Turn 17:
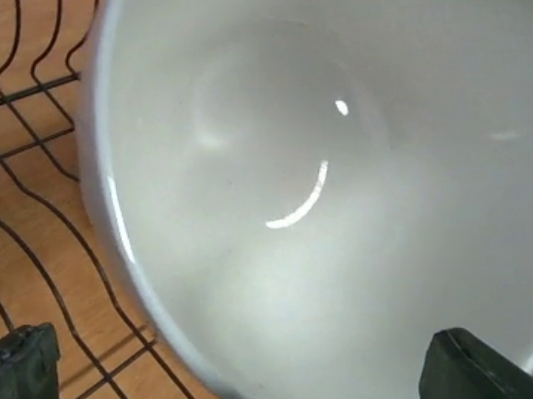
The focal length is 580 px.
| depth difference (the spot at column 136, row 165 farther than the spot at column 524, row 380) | 5.2 cm |
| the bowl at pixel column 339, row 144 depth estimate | 16.3 cm |
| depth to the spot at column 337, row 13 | 14.8 cm |
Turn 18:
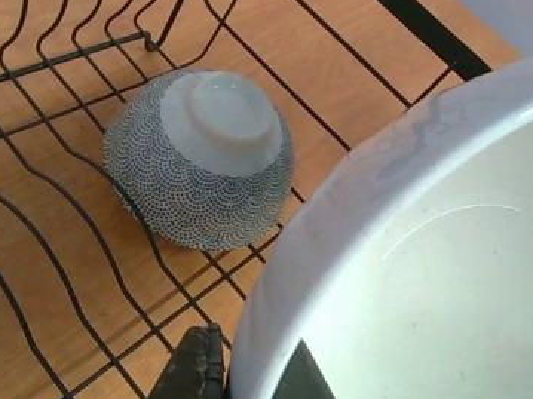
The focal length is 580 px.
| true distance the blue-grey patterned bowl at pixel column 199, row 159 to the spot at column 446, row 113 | 22.9 cm |
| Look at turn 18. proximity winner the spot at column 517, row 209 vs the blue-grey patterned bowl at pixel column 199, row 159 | the spot at column 517, row 209 |
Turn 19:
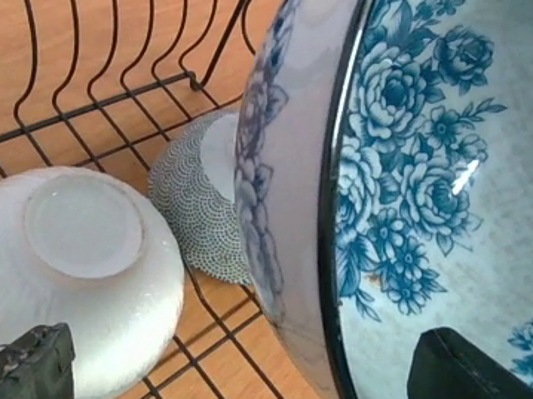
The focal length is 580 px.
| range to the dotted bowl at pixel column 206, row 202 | 31.7 cm |
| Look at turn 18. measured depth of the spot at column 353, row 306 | 12.0 cm |
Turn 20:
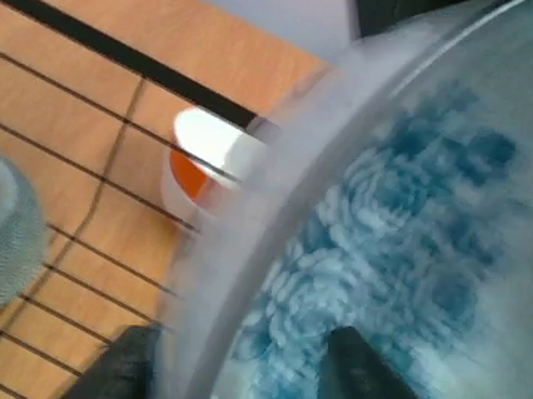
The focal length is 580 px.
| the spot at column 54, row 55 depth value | 55.6 cm |
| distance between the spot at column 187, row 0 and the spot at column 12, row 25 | 27.6 cm |
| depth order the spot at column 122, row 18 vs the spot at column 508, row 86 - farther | the spot at column 122, row 18 |
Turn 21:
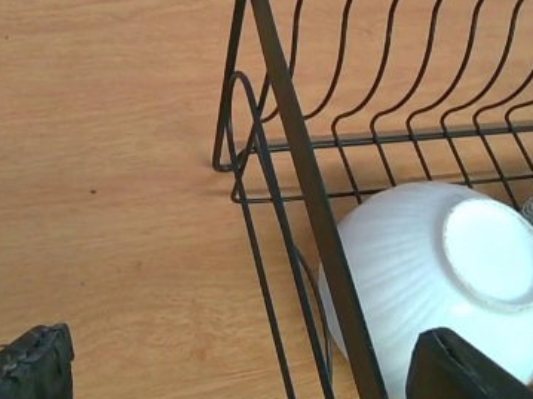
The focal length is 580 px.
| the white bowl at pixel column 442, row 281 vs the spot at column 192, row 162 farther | the spot at column 192, row 162 |
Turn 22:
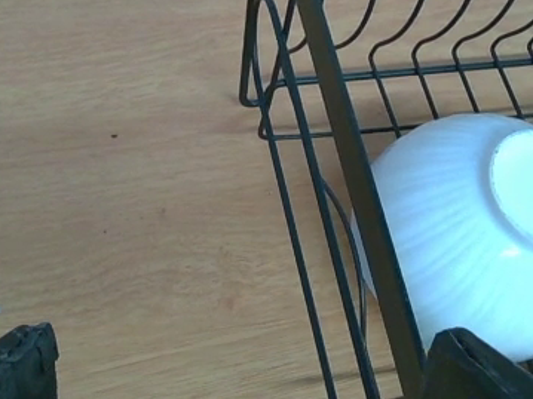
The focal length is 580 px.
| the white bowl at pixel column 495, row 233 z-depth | 23.0 cm |
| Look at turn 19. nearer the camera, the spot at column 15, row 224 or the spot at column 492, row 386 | the spot at column 492, row 386 |
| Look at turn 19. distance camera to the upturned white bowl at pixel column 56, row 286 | 23.2 cm |
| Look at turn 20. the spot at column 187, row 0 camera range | 77.2 cm |
